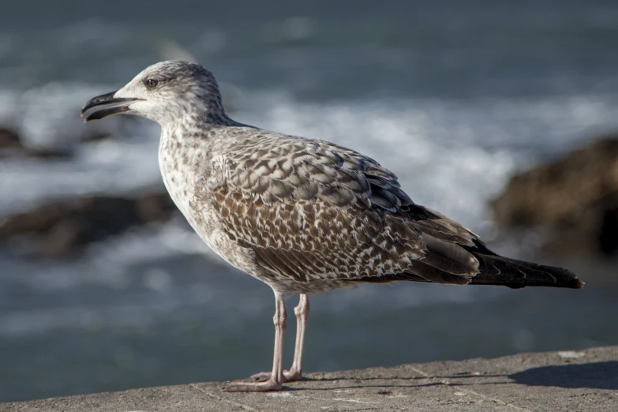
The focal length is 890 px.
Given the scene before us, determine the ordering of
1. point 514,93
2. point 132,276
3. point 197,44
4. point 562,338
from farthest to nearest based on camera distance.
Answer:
point 197,44, point 514,93, point 132,276, point 562,338

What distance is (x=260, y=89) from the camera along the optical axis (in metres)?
29.5

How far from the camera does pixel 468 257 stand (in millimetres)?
5199

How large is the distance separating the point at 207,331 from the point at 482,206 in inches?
256

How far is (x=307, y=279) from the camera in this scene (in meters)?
5.40

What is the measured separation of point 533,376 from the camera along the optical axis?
5547 mm

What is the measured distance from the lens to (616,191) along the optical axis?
1315 centimetres

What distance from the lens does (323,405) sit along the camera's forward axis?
4.91 meters

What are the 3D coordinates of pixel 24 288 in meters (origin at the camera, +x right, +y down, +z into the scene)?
(-4.11, 1.19, 12.87)

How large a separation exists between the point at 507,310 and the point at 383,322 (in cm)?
168

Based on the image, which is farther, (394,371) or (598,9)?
(598,9)

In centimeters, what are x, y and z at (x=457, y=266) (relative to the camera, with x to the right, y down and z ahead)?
(87, 35, 521)

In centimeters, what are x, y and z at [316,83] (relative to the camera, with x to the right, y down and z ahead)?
(24, -415, 3008)

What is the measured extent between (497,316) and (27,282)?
6.78 meters

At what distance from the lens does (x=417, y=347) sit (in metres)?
10.8

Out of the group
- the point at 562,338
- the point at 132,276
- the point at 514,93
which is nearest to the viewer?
the point at 562,338

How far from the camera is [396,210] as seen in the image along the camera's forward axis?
5.40m

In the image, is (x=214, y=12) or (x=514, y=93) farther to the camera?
(x=214, y=12)

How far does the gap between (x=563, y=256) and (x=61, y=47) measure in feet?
87.0

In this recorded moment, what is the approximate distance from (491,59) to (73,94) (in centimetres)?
1506

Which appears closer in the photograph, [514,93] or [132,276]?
[132,276]

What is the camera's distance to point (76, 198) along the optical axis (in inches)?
629

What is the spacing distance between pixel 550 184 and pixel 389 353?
16.7 feet
